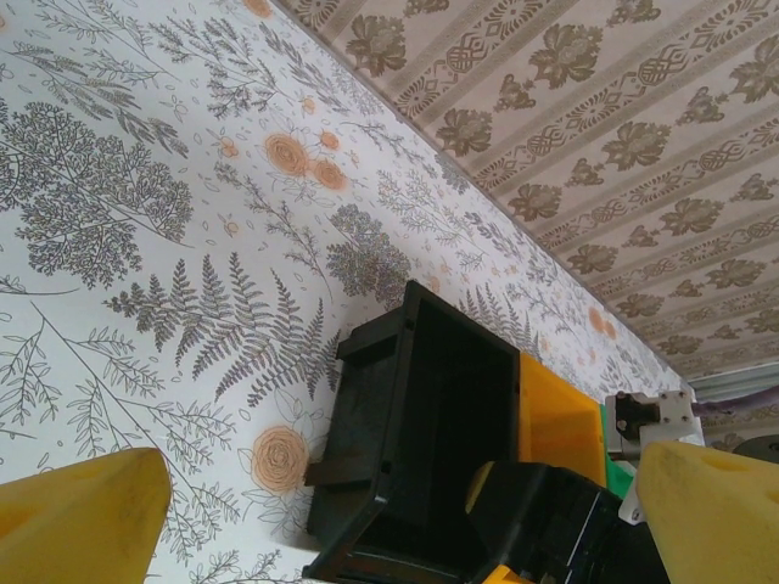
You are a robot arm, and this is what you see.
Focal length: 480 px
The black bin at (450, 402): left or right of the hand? Confirmed: right.
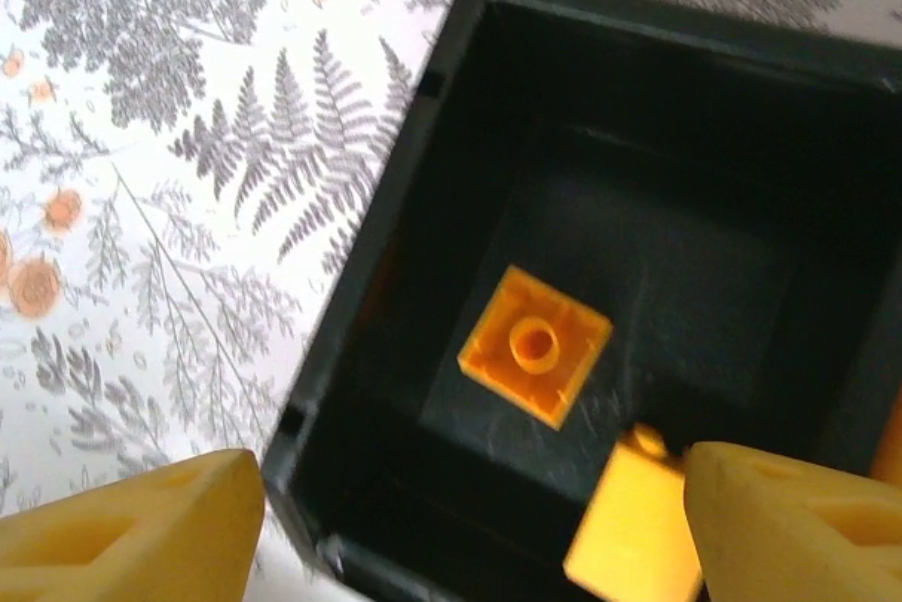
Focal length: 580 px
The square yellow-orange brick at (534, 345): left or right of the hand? Confirmed: right.
